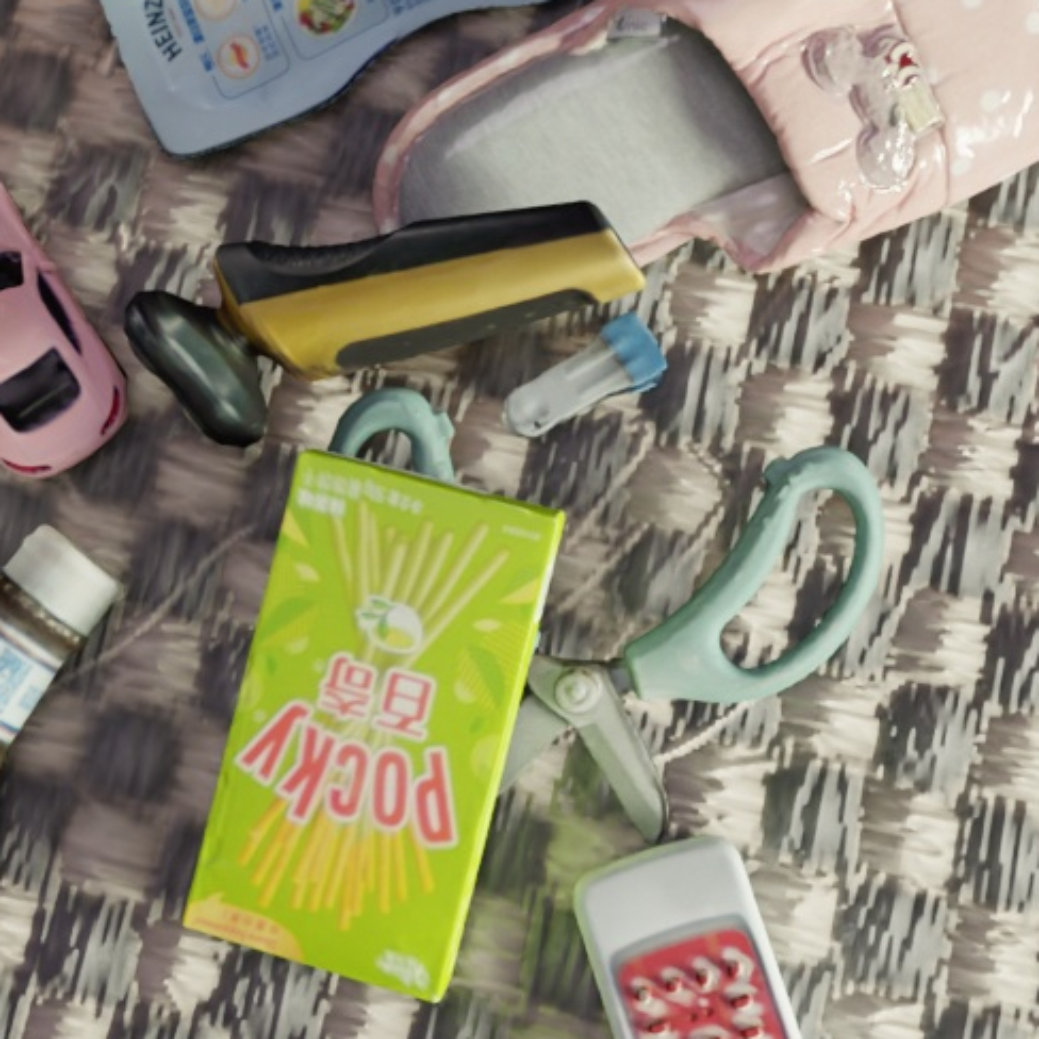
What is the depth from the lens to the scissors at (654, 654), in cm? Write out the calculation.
Edges: (331, 452), (855, 456)
Actual size across the view ~ 16.8 cm
Size in pixels = sqrt((855 - 331)**2 + (456 - 452)**2) = 524 px
Focal length ~ 1950 px
Distance = focal length * actual size / size in pixels = 1950 * 16.8 / 524 = 62.5 cm
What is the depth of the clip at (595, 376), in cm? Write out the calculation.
Edges: (515, 434), (654, 334)
Actual size across the view ~ 5.7 cm
Size in pixels = sqrt((654 - 515)**2 + (434 - 334)**2) = 171 px
Distance = focal length * actual size / size in pixels = 1950 * 5.7 / 171 = 65.0 cm
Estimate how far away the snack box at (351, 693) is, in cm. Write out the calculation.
Edges: (434, 480), (312, 968)
Actual size across the view ~ 15.8 cm
Size in pixels = sqrt((434 - 312)**2 + (968 - 480)**2) = 503 px
Distance = focal length * actual size / size in pixels = 1950 * 15.8 / 503 = 61.3 cm
